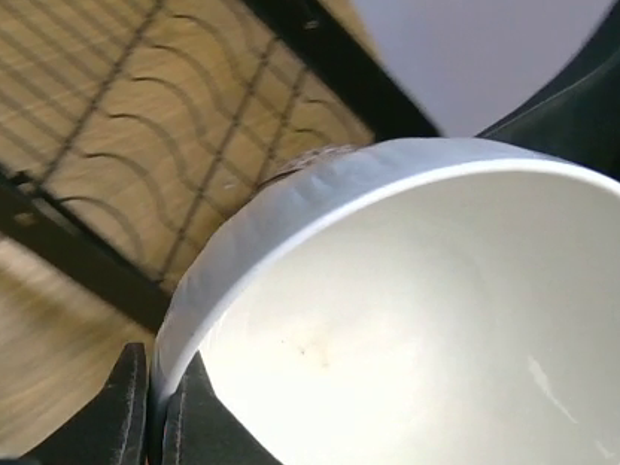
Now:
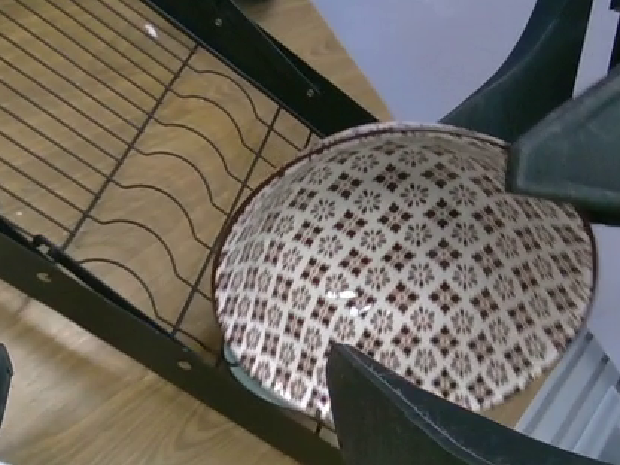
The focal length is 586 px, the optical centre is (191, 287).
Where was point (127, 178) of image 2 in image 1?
[111, 105]
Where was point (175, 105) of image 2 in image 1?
[164, 24]
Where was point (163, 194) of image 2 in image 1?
[148, 127]
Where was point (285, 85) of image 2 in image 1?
[283, 13]
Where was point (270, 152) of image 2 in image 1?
[264, 89]
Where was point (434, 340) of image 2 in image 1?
moved
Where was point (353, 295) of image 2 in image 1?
moved
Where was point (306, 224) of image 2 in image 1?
hidden
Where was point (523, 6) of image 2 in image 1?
out of view
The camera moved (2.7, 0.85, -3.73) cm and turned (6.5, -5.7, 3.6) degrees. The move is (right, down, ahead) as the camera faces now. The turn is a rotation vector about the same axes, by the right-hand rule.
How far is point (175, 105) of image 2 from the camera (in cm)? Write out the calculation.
Same point in image 1: (164, 24)
Lens distortion: small
With the camera's turn undone = (164, 24) rotated by (-6.5, 5.7, -3.6) degrees = (209, 101)
Parallax in x = 209 - 175 = 34 px
Pixels from centre = 209 - 191 = 18 px
Depth = (focal length * move right - pixels from centre * move ahead) / parallax = (586 * 2.7 - 18 * (-3.73)) / 34 = (1582.2 - (-67.14)) / 34 = 1649.34 / 34 = 48.5 cm
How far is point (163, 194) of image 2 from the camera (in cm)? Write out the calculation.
Same point in image 1: (148, 127)
Lens distortion: small
With the camera's turn undone = (148, 127) rotated by (-6.5, 5.7, -3.6) degrees = (199, 198)
Parallax in x = 199 - 163 = 36 px
Pixels from centre = 199 - 191 = 8 px
Depth = (focal length * move right - pixels from centre * move ahead) / parallax = (586 * 2.7 - 8 * (-3.73)) / 36 = (1582.2 - (-29.84)) / 36 = 1612.04 / 36 = 44.8 cm
